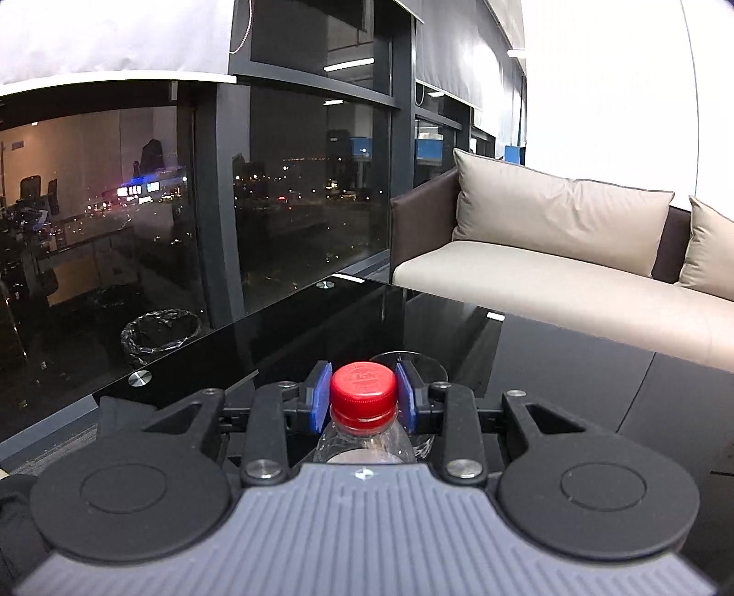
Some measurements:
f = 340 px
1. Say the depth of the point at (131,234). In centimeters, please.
108.2cm
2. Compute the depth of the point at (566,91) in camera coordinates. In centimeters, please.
127.4cm
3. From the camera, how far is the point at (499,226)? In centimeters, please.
138.9cm
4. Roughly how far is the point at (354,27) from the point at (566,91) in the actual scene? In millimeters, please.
1386mm
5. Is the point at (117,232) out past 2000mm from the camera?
No
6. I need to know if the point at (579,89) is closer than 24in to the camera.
No
